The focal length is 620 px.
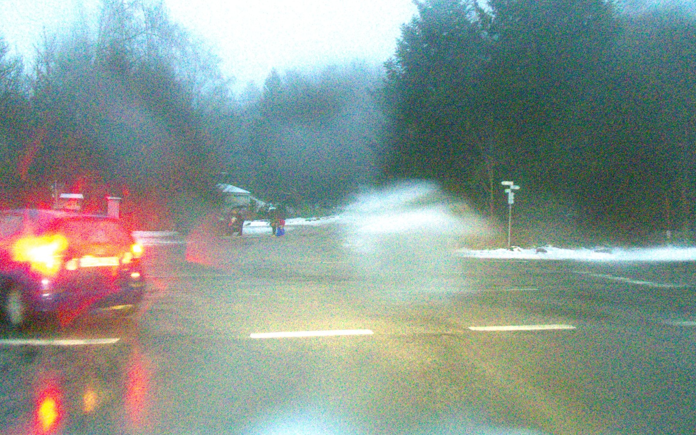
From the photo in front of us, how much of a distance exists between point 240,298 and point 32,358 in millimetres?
4370

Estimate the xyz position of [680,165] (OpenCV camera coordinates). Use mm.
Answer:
(20512, -3065, 37853)

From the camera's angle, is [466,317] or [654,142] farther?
[654,142]

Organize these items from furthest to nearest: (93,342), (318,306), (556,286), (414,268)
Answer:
(414,268), (556,286), (318,306), (93,342)

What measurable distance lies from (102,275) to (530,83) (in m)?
32.2

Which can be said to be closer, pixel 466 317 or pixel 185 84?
pixel 466 317

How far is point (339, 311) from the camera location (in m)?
9.32

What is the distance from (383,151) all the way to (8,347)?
3701cm

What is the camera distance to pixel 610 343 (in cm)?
735

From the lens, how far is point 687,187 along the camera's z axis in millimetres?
35546

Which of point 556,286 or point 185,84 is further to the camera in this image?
point 185,84

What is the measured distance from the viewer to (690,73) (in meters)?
31.0

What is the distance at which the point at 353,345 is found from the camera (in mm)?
7282

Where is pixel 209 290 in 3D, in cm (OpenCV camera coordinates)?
(-267, 134, 1196)

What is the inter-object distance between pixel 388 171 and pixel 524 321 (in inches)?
1387

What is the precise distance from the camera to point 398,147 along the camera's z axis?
148 ft

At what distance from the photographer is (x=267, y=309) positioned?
9561 mm

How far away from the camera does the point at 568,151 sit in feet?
114

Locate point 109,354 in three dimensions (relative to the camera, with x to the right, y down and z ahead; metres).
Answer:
(-2.83, 1.54, 7.33)

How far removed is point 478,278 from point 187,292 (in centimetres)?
643

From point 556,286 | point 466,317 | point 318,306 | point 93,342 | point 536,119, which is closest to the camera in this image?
point 93,342

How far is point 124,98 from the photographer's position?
37710 mm

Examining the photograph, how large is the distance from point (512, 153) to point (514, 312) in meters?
29.6
